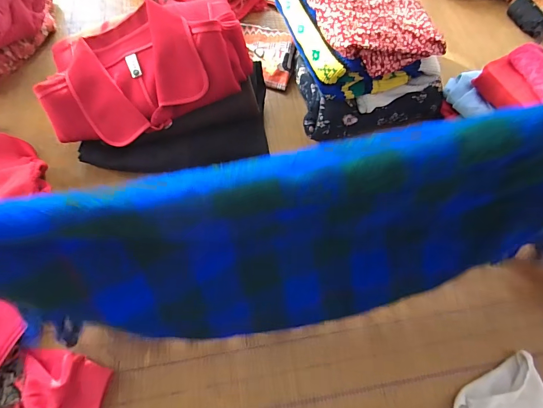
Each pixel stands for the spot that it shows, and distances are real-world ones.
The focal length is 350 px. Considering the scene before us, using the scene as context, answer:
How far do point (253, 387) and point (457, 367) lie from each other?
1.005 ft

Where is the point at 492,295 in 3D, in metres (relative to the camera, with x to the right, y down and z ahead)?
(0.369, 0.151, 0.582)

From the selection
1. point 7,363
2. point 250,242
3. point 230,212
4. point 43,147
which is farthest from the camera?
point 43,147

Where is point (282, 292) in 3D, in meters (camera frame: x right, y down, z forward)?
(0.014, 0.105, 0.422)

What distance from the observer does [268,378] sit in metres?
0.52

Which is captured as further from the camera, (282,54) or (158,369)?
(282,54)

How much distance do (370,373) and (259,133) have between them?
43.6 cm

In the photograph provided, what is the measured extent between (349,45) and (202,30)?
218 millimetres

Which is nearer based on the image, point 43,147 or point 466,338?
point 466,338

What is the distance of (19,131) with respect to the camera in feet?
2.27

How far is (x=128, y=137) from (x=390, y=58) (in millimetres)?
443

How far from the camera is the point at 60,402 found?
1.567ft

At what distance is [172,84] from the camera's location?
538 millimetres

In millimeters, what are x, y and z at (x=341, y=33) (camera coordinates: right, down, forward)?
(108, -262, 512)

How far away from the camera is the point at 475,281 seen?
0.59 metres

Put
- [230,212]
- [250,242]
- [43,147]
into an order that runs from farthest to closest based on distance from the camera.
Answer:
[43,147], [250,242], [230,212]

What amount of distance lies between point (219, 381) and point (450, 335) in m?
0.36

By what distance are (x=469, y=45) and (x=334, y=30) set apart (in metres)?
0.46

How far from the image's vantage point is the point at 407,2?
571mm

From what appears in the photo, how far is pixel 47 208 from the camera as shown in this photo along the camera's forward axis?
21.2cm

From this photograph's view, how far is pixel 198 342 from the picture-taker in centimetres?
54.1

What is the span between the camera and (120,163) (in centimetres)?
61.2
